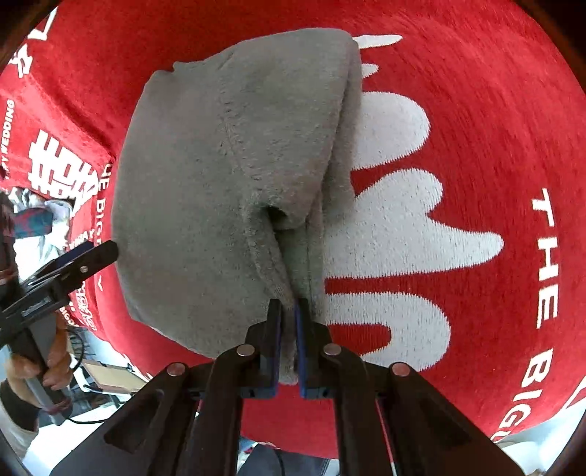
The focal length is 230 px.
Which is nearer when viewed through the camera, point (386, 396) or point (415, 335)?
point (386, 396)

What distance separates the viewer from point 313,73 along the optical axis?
0.419ft

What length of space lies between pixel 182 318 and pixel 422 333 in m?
0.182

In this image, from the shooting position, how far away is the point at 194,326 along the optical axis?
16.2 cm

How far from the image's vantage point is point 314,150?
13.1 centimetres

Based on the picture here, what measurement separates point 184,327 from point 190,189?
0.377 ft

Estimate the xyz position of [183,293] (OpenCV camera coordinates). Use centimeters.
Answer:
(-8.8, 3.9, 16.9)

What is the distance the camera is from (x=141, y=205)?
18.0 centimetres

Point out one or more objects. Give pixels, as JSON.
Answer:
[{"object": "red cloth", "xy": [494, 147]}]

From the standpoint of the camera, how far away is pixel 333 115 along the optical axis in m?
0.130

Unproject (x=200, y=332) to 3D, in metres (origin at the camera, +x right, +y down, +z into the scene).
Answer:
(-0.071, 0.069, 0.160)

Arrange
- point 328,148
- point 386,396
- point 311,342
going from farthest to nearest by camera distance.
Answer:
1. point 328,148
2. point 311,342
3. point 386,396

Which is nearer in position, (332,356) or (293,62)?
(332,356)

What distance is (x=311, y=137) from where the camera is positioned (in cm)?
13.1

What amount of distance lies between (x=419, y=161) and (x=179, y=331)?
22.5cm

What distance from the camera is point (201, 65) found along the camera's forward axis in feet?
0.566

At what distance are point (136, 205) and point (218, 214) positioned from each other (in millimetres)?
100

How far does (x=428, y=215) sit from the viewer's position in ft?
0.397
